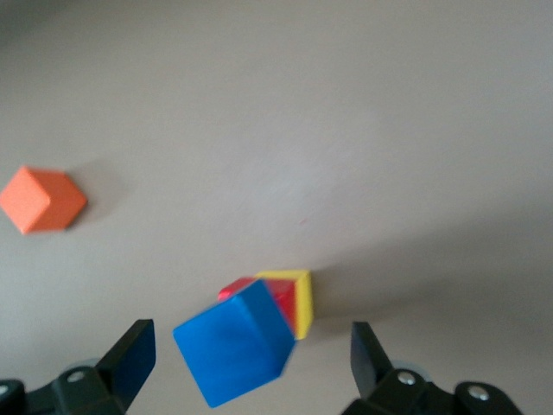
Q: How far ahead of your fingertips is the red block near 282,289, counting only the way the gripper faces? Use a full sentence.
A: Counting only the direction the gripper points, the red block near 282,289 is ahead of the jaw tips by 8.4 cm.
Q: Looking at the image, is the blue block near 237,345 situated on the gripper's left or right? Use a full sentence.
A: From the hand's current position, the blue block near 237,345 is to the left.
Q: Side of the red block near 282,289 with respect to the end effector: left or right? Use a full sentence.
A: To bring the tool in line with the red block near 282,289, nudge it right.
